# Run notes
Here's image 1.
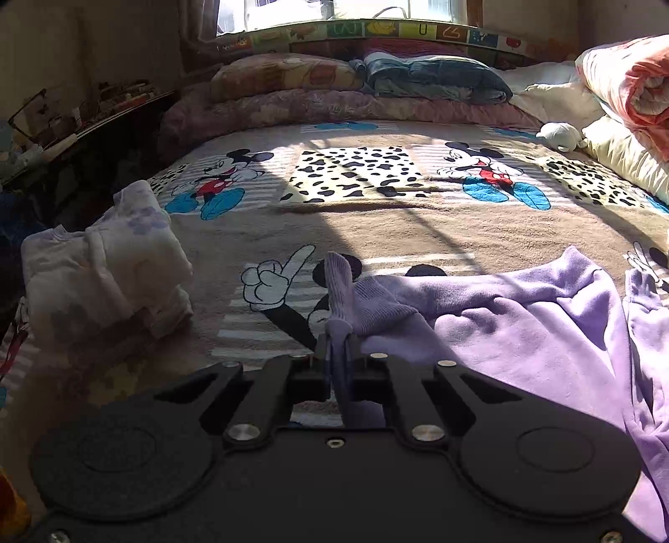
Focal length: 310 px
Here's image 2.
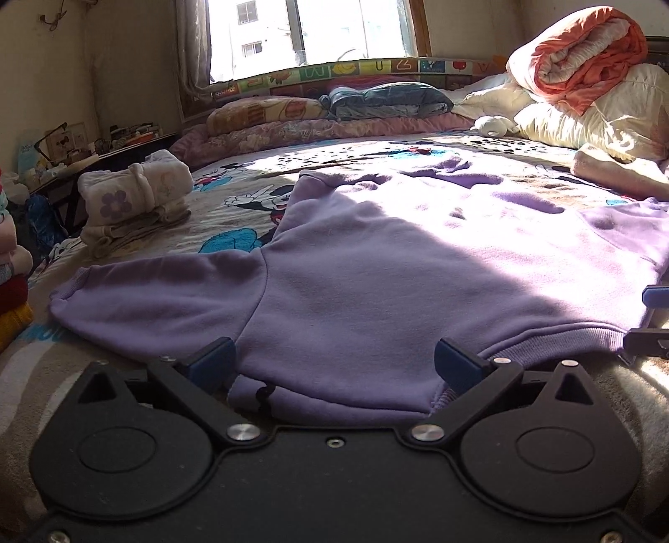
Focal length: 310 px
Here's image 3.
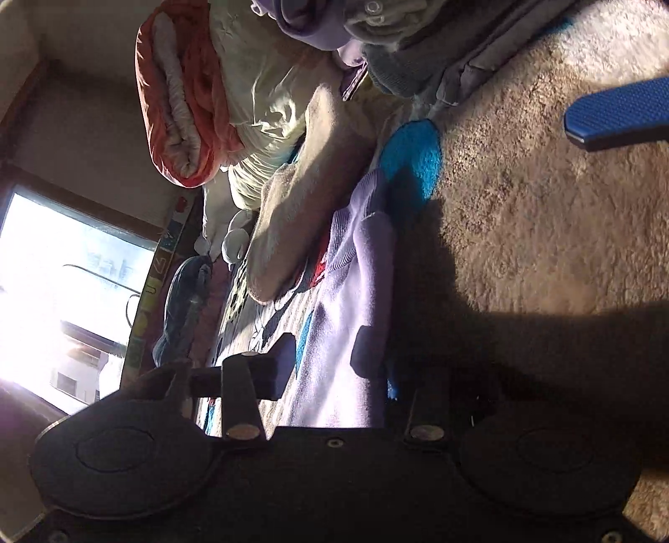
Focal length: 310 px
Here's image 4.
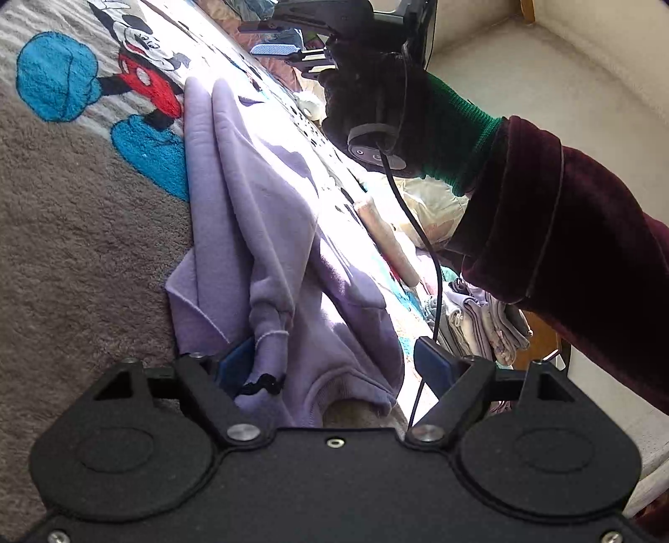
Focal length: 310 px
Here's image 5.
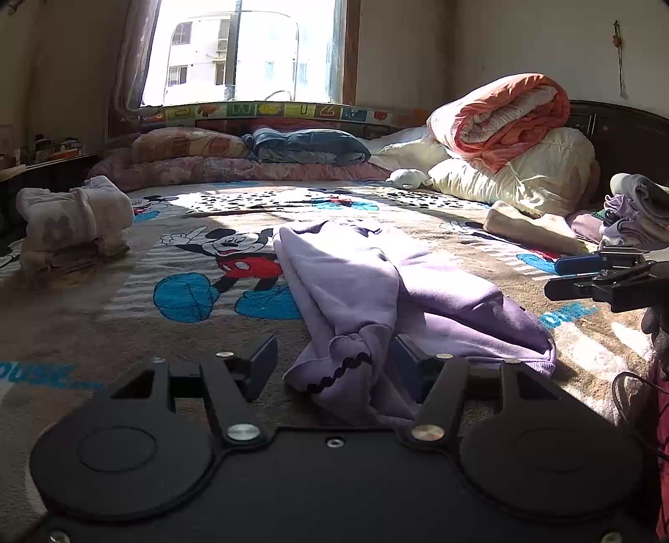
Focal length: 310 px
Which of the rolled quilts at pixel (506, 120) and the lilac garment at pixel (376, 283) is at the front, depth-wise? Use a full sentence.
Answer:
In this photo, of the rolled quilts at pixel (506, 120) and the lilac garment at pixel (376, 283), the one closer to the camera is the lilac garment.
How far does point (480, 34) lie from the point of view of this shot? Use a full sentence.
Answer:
Point (480, 34) sits 57 inches from the camera.
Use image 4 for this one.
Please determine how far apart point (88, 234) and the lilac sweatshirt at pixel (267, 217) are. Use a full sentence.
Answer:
The straight-line distance between point (88, 234) and the lilac sweatshirt at pixel (267, 217) is 4 inches.
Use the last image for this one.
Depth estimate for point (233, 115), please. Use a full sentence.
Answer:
The estimated depth of point (233, 115) from the camera is 61 inches.
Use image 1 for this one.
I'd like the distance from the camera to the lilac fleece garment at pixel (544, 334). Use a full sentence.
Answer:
The lilac fleece garment at pixel (544, 334) lies at roughly 10 inches from the camera.
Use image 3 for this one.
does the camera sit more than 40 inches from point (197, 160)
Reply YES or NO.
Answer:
NO
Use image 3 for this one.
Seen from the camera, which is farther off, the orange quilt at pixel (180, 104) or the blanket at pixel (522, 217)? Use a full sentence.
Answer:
Comparing the orange quilt at pixel (180, 104) with the blanket at pixel (522, 217), the object at greater depth is the orange quilt.
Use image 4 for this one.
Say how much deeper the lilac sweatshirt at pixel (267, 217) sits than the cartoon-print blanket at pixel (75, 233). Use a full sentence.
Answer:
Relative to the camera, the lilac sweatshirt at pixel (267, 217) is deeper than the cartoon-print blanket at pixel (75, 233) by 4 inches.
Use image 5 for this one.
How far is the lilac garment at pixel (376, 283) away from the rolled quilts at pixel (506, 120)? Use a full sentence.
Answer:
The Euclidean distance from the lilac garment at pixel (376, 283) to the rolled quilts at pixel (506, 120) measures 41 inches.
